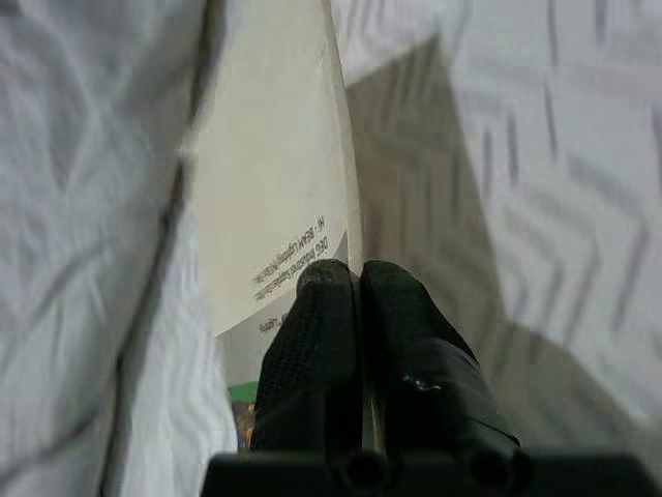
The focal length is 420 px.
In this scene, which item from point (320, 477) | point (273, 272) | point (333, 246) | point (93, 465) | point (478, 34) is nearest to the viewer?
point (320, 477)

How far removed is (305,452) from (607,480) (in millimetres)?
39

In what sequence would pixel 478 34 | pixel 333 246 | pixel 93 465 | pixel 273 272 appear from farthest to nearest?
pixel 93 465 > pixel 478 34 > pixel 273 272 > pixel 333 246

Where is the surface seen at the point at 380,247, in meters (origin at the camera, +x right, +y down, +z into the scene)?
(0.025, 0.002, 0.216)

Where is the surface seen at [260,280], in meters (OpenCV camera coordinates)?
(-0.030, 0.015, 0.175)

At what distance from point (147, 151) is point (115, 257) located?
0.285ft

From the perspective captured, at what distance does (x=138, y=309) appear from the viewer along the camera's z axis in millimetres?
330

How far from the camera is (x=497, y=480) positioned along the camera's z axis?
2.14 inches

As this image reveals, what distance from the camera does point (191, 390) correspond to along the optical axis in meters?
0.30

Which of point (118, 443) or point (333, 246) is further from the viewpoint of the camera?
point (118, 443)

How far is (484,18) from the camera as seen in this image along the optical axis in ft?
0.68

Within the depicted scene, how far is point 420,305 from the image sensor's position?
7.6 centimetres

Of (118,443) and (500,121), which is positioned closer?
(500,121)

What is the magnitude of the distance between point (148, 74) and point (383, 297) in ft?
1.17

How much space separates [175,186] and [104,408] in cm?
17.8

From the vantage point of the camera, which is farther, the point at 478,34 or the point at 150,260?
the point at 150,260

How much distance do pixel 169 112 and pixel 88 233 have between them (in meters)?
0.12

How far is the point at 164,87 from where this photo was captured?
1.121ft

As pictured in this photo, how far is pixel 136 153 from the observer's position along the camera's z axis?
331 mm

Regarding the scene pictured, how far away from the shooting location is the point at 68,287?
12.72 inches

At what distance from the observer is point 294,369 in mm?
66

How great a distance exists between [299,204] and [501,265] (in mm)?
93

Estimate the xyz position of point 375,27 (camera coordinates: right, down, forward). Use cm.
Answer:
(2.7, -13.2, 25.5)
